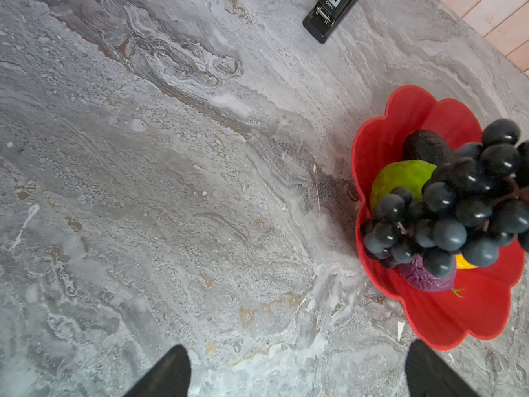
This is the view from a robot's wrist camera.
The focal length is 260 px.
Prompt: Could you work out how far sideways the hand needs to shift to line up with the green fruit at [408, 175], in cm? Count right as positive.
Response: +10.9

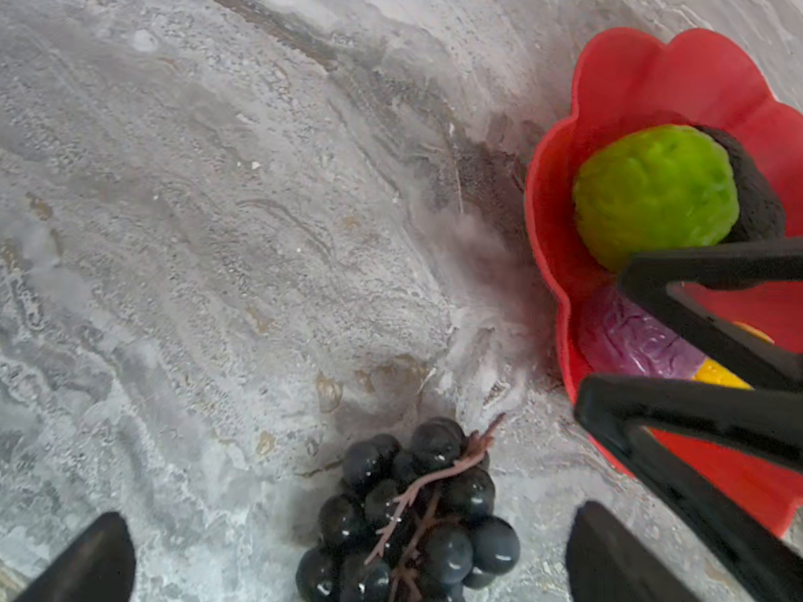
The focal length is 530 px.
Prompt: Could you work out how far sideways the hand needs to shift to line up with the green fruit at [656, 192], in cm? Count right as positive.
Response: +14.8

